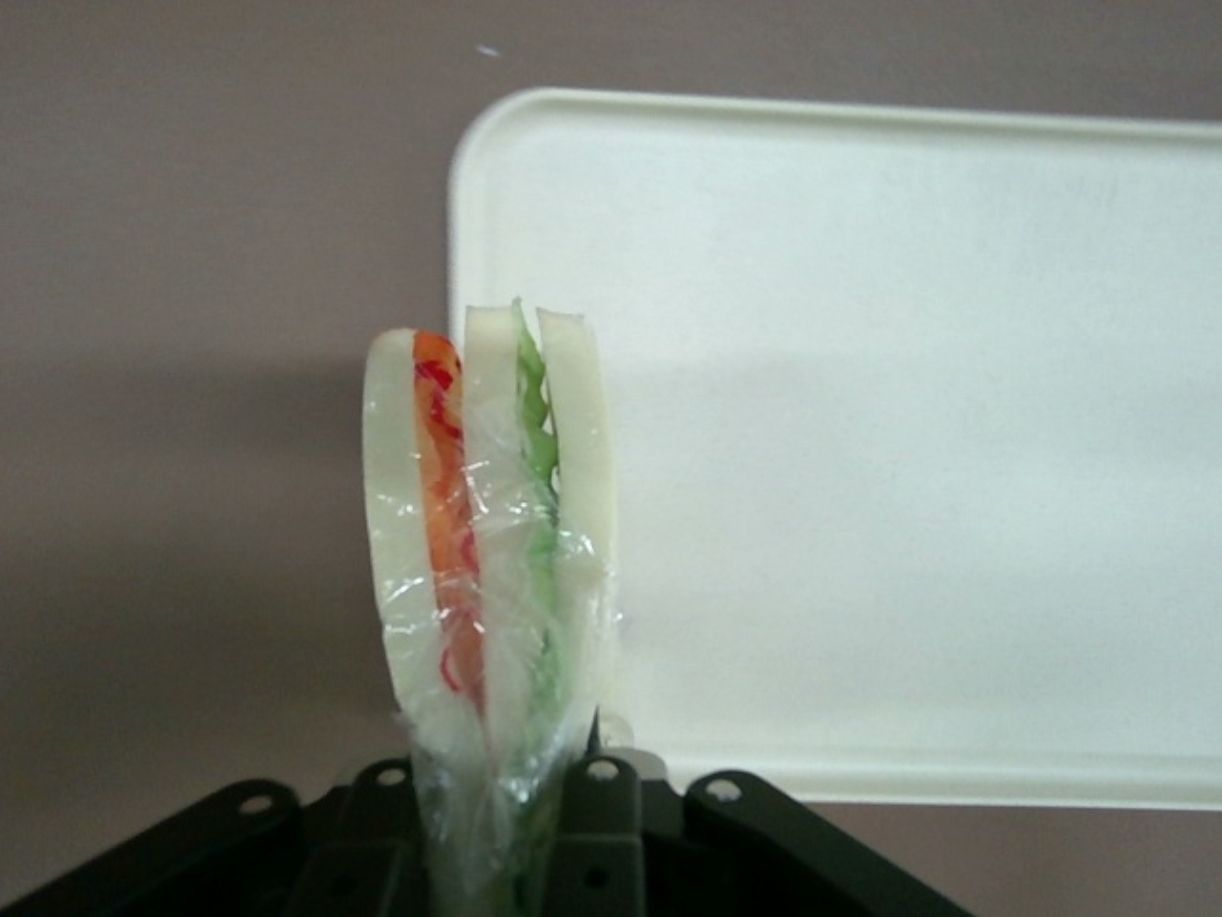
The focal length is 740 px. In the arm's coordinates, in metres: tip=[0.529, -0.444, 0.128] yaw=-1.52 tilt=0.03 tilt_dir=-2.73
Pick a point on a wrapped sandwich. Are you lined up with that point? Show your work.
Wrapped sandwich: pixel (491, 574)
Spot straight below the gripper: (561, 705)
Error right in the picture ≈ -0.010 m
Error up in the picture ≈ 0.040 m
Picture right, in the arm's axes = (cos(yaw), sin(yaw)) = (cos(-1.52), sin(-1.52)) = (0.051, -0.999)
Picture up, in the arm's axes = (-sin(yaw), cos(yaw)) = (0.999, 0.051)
Move = error right * picture right + error up * picture up = -0.010 * (0.051, -0.999) + 0.040 * (0.999, 0.051) = (0.039, 0.012) m
Target = tip + move = (0.529, -0.444) + (0.039, 0.012) = (0.568, -0.432) m
Length of the move = sqrt(0.039^2 + 0.012^2) = 0.041 m
Lined up (within 0.02 m)? 0.041 >= 0.02, so no
